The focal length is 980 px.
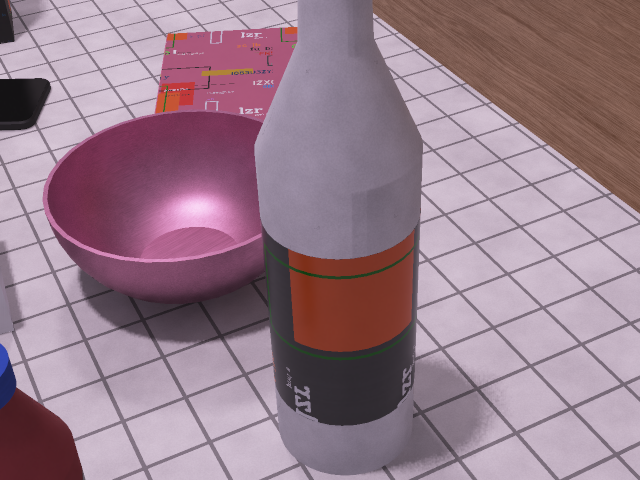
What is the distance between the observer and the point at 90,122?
825mm

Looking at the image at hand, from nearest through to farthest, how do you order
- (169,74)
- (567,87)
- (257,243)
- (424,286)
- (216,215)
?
(257,243), (424,286), (216,215), (169,74), (567,87)

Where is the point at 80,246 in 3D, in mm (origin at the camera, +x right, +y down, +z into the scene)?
(-141, 4, 577)

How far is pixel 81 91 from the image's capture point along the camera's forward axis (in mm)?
867

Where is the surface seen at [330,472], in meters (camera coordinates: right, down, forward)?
(0.006, 0.125, 0.525)

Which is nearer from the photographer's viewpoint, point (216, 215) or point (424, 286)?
point (424, 286)

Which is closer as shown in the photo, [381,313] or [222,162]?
[381,313]

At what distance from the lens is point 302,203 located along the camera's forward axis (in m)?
0.418

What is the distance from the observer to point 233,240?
2.243 feet

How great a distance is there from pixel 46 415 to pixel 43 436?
0.037 ft

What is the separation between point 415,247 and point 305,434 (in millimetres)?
126

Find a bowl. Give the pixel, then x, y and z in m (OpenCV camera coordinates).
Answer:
(162,205), at (-0.114, -0.025, 0.704)

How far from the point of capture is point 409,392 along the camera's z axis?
1.693ft

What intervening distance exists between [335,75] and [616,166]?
1.593m

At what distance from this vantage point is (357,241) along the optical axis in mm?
427

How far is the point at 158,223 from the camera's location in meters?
0.698

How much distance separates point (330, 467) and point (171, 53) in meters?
0.493

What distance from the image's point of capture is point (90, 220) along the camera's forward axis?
2.193ft
